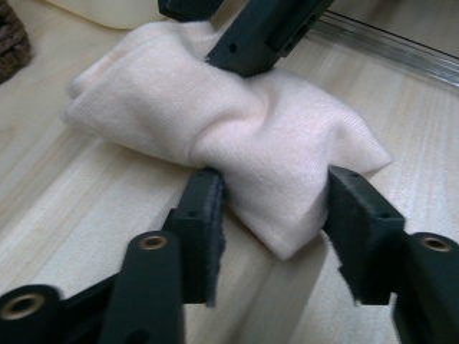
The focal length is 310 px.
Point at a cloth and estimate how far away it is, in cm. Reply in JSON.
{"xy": [258, 126], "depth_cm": 9.6}
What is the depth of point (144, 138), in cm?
9.8
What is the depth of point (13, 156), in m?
0.116
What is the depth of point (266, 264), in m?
0.107
